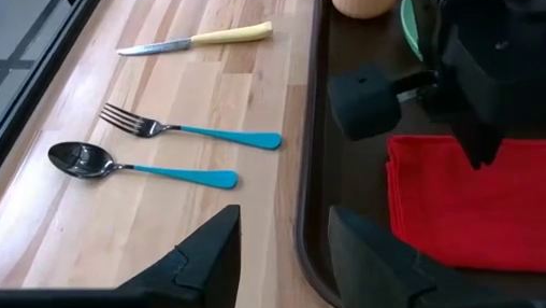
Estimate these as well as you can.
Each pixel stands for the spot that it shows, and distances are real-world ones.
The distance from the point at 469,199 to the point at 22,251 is 41.0 cm.
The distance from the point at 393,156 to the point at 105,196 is 28.4 cm.
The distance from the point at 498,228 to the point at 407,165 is 8.6 cm.
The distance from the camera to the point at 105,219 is 32.9 cm.
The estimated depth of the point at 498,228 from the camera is 28.6 cm.
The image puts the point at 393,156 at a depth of 32.6 cm.
